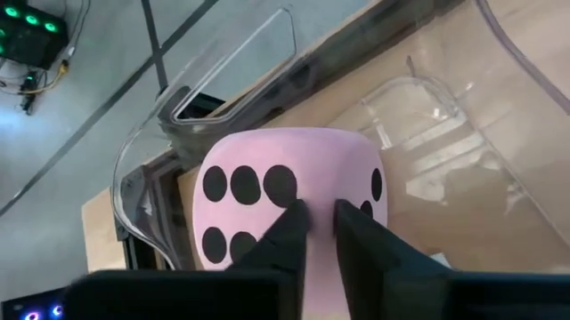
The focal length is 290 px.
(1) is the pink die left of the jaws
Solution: yes
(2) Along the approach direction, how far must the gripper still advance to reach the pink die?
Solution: 1.5 cm
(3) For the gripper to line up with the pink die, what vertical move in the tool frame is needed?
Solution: up: 1.3 cm
